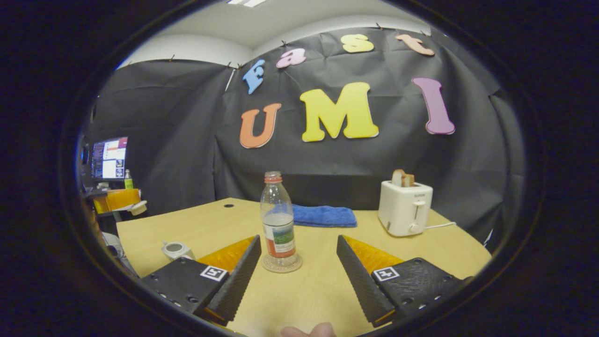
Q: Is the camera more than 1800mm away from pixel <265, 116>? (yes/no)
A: no
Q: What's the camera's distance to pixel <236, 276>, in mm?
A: The depth is 72mm.
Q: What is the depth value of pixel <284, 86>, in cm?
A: Approximately 75.8cm.
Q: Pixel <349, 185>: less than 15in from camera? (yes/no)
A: no
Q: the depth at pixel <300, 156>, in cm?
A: About 74.6cm from the camera.
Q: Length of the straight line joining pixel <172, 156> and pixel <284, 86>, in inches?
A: roughly 39.2in
